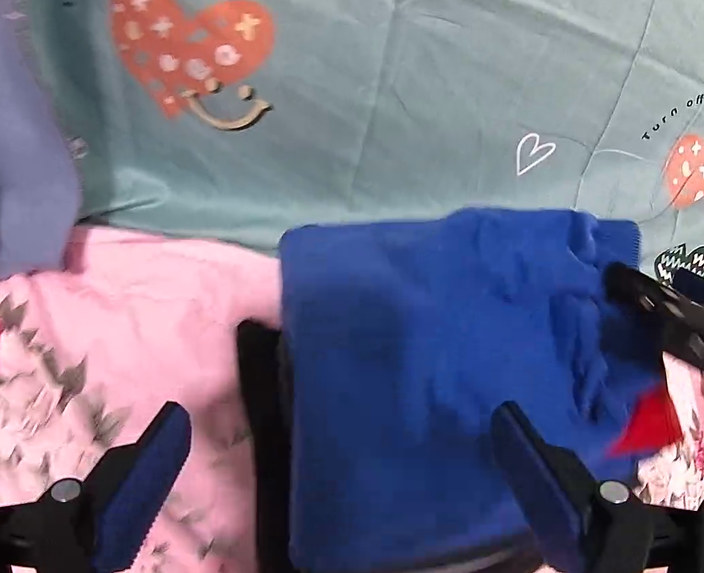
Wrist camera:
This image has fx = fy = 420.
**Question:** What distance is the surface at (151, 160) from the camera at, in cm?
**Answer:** 40.1 centimetres

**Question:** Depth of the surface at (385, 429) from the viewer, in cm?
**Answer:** 16.3 centimetres

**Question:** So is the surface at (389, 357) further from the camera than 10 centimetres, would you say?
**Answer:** Yes

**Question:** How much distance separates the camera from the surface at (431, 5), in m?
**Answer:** 0.271 metres

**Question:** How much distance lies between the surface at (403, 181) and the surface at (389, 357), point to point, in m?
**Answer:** 0.263 metres

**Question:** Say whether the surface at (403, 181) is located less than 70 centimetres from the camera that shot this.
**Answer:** Yes

